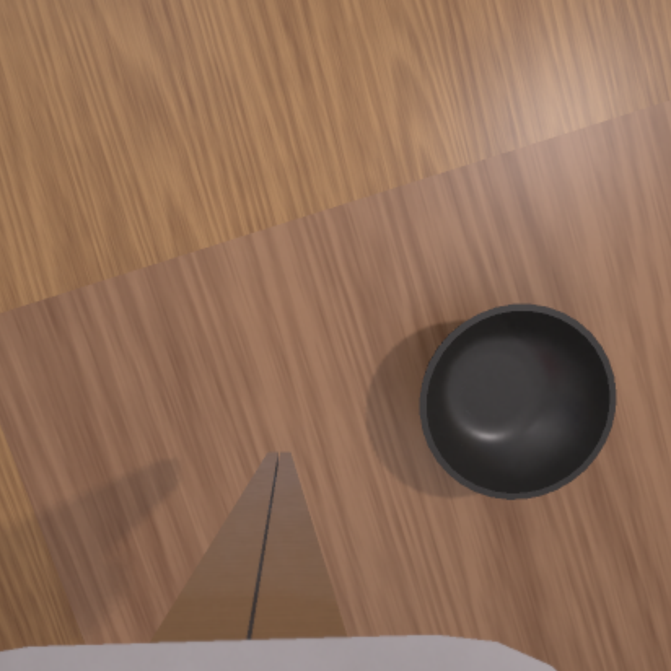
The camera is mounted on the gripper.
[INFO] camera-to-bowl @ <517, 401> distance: 23.7 centimetres
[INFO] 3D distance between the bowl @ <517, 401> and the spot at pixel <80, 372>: 21.6 centimetres
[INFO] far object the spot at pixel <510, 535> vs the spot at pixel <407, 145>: The spot at pixel <510, 535>
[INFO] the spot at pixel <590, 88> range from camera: 22.0 centimetres
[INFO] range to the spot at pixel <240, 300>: 22.0 centimetres
